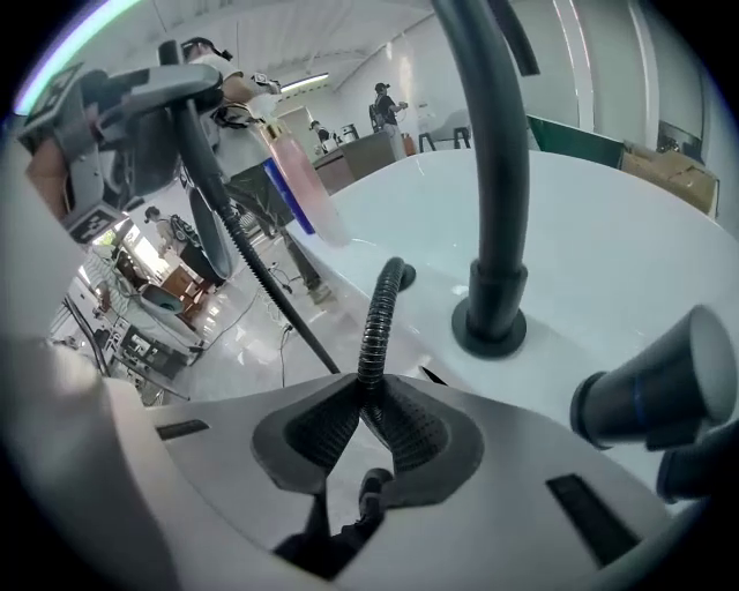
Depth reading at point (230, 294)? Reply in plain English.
Maybe 2090 millimeters.
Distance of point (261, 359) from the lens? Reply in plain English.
Roughly 1049 millimeters from the viewpoint.
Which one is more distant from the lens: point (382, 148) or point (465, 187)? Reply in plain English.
Point (382, 148), by depth.
